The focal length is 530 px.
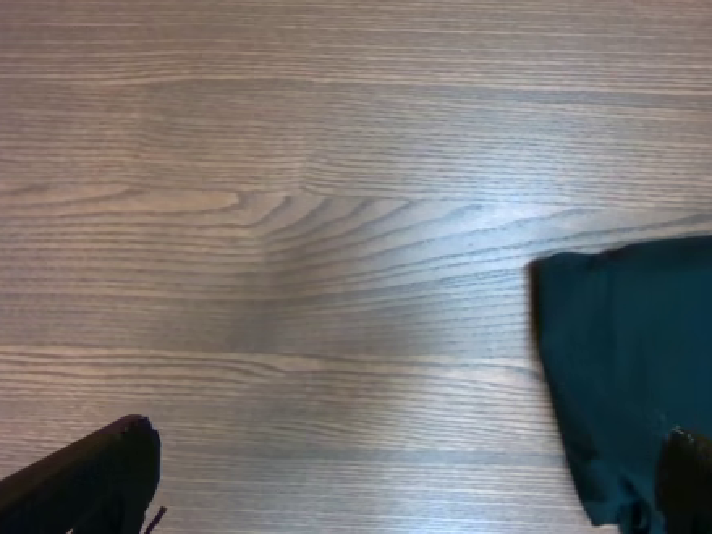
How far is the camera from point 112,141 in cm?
42.2

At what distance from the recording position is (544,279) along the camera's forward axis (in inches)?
15.43

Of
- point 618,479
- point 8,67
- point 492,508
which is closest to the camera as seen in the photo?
point 618,479

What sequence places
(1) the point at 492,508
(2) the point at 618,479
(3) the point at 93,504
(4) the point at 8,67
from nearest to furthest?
(3) the point at 93,504
(2) the point at 618,479
(1) the point at 492,508
(4) the point at 8,67

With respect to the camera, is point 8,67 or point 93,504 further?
point 8,67

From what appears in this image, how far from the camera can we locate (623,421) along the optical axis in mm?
372

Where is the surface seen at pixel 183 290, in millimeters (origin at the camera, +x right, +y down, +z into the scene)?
(-130, 18, 417)

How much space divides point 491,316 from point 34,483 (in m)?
0.360

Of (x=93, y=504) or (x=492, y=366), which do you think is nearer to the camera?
(x=93, y=504)

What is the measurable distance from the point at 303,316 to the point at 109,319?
14.8cm

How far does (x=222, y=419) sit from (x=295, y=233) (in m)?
0.152

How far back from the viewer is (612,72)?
0.394m

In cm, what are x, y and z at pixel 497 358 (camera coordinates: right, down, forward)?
(11.0, 7.1, 40.0)

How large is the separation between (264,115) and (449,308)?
0.676 feet

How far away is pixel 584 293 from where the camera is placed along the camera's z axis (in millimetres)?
383

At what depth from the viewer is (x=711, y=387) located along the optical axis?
0.361 meters

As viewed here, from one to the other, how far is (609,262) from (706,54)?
0.188 meters

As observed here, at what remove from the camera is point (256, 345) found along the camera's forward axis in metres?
0.413

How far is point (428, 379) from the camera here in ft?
1.323

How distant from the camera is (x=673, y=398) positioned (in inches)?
14.39

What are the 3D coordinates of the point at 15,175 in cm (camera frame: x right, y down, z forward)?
(-25.8, -7.0, 42.7)

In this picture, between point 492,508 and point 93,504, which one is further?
point 492,508

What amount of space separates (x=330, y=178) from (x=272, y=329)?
0.406 ft
